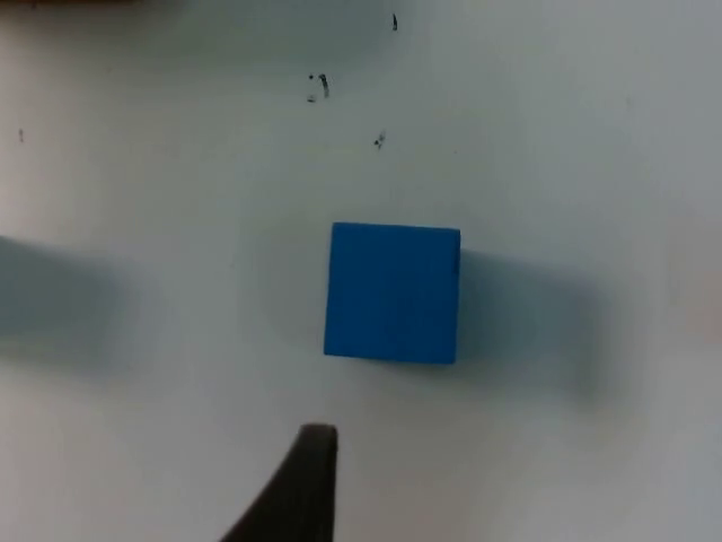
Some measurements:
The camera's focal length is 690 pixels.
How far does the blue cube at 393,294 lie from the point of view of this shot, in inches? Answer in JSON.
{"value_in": 10.1}
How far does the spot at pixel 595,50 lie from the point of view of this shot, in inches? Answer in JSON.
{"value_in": 12.1}
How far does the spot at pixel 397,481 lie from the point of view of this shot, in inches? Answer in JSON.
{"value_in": 11.7}
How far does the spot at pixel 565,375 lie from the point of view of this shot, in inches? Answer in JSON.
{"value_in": 11.6}
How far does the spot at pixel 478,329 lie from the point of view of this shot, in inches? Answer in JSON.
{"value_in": 11.8}
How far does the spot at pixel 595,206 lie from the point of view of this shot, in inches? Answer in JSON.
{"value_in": 11.8}
